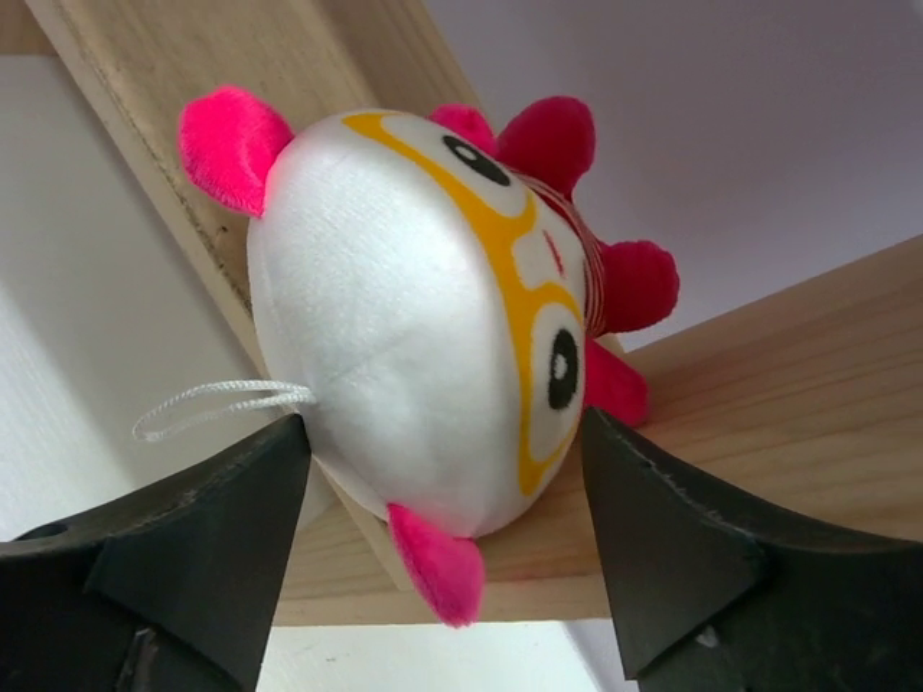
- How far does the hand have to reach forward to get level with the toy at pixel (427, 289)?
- 1.4 cm.
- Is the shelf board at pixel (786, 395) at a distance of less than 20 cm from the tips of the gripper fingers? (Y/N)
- Y.
